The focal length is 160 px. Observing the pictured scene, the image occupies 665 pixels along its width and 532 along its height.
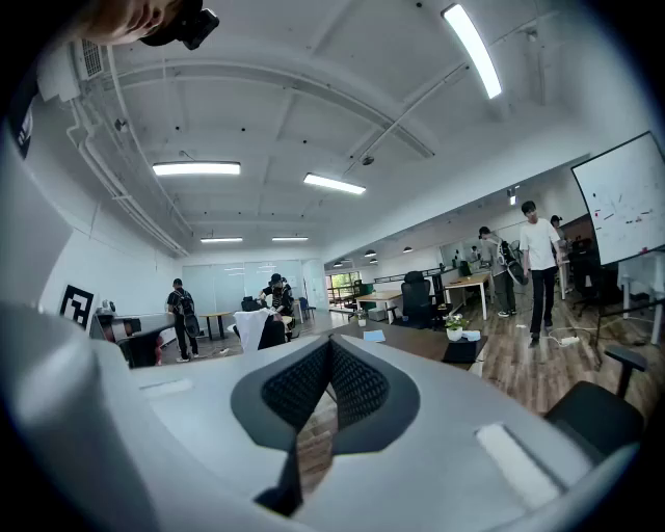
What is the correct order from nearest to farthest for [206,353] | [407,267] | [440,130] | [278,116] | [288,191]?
[278,116] → [440,130] → [206,353] → [288,191] → [407,267]

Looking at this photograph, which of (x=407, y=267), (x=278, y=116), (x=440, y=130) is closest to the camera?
(x=278, y=116)

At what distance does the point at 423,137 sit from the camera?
2167 mm

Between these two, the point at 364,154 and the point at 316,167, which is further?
the point at 316,167

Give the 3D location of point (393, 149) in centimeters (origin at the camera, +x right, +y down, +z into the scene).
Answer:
(121.1, -220.9, 266.7)

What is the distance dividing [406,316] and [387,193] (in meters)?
2.970

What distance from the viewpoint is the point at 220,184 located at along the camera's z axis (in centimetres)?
298.8

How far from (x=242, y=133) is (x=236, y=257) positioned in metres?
4.359

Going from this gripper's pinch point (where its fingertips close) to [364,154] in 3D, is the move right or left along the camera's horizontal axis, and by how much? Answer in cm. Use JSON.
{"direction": "right", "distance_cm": 47.0}

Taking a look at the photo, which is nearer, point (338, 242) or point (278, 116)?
point (278, 116)

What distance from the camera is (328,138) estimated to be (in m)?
2.412

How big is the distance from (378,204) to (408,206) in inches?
36.94

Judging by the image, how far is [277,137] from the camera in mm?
2203

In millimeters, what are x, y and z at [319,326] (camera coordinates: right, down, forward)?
(-392, 1963, 4294)

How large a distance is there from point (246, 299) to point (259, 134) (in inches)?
190.32

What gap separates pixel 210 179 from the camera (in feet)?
8.916

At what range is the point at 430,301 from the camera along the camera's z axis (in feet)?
6.605

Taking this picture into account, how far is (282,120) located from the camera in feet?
5.962

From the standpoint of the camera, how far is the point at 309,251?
6.588m

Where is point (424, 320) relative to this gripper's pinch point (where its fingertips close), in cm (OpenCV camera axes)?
(126.4, 80.0, 179.3)

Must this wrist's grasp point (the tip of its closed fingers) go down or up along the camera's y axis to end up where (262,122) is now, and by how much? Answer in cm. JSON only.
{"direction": "up", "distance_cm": 215.1}

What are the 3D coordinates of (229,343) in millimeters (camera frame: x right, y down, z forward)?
(-2648, 2161, 3279)

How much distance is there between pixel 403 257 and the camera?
21.970 feet

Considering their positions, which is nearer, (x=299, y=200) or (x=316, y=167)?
(x=316, y=167)

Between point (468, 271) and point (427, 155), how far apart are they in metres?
3.107

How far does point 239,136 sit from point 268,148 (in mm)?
558

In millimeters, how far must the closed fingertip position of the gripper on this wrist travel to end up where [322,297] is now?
6374
